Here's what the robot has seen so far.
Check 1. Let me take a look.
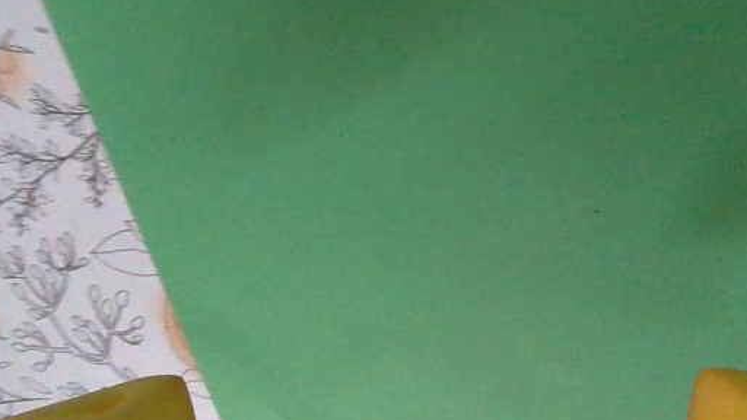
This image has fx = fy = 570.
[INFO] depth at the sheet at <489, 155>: 12.2 cm
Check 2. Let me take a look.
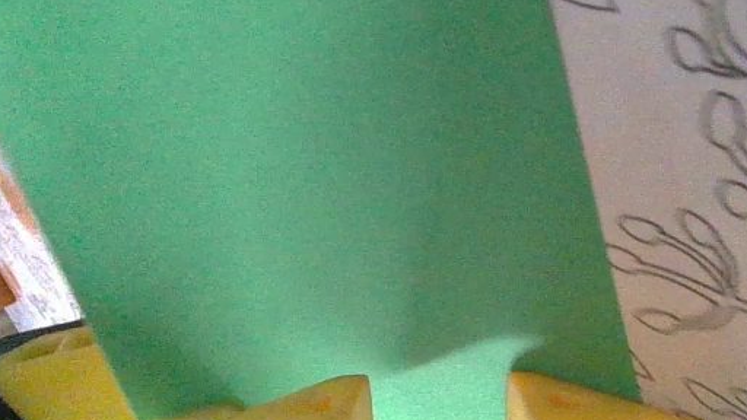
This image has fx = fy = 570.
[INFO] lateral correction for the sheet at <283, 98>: left
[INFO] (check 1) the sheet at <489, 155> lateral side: right
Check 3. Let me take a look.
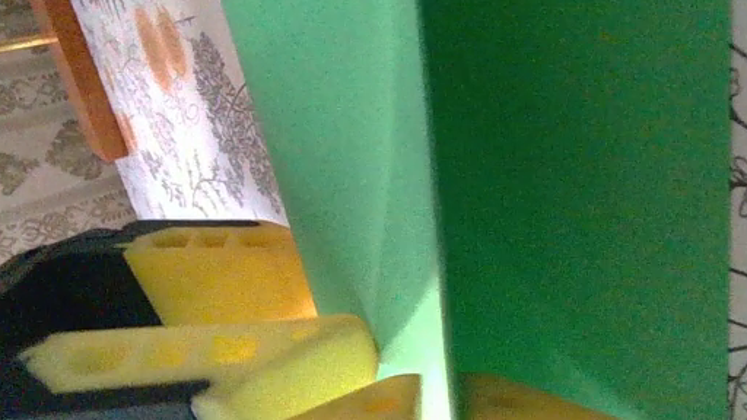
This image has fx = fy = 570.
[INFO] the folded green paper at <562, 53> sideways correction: 1.5 cm right
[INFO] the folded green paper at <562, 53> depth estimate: 7.3 cm
